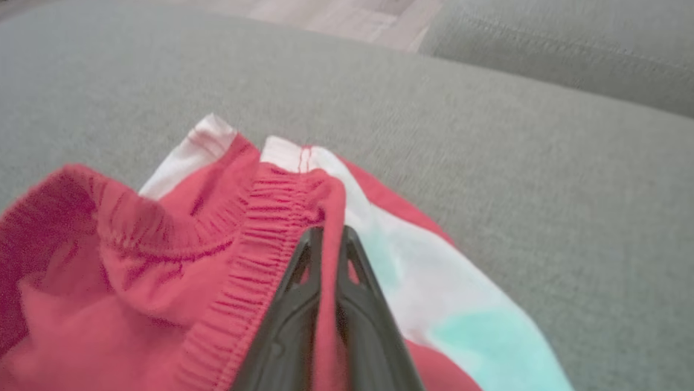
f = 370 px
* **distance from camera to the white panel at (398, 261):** 12.6 centimeters
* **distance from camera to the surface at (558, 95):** 22.8 centimeters
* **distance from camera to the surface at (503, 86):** 23.6 centimeters
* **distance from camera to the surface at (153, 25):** 32.9 centimeters
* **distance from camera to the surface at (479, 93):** 23.1 centimeters
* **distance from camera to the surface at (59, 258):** 11.8 centimeters
